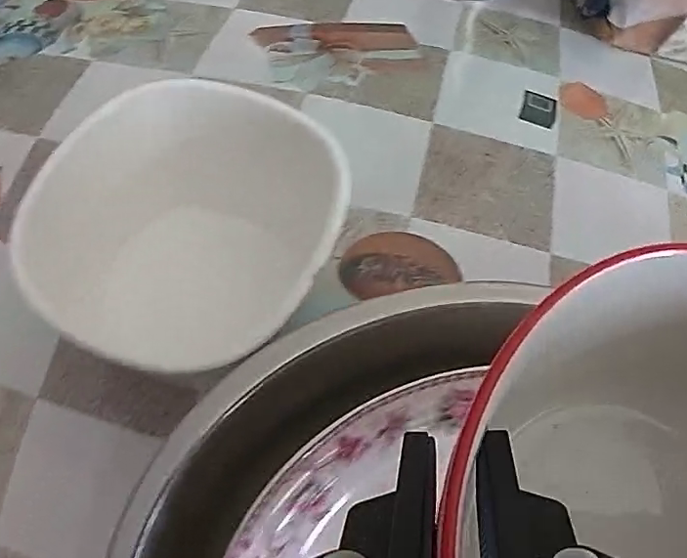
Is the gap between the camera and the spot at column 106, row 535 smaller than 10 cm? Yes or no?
No.
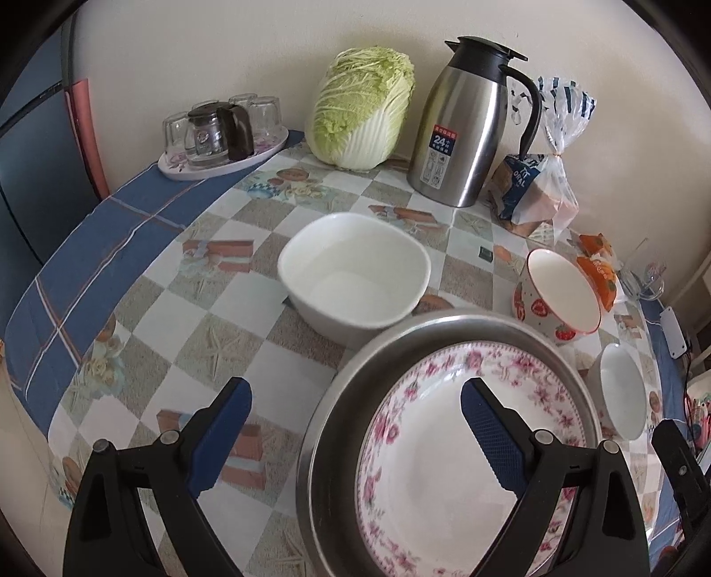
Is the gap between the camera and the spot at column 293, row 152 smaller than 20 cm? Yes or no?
No.
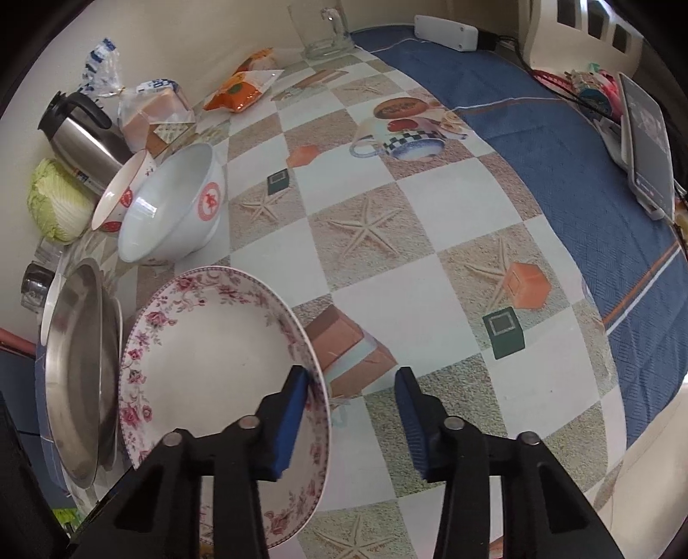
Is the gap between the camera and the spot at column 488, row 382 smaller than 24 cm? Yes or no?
Yes.
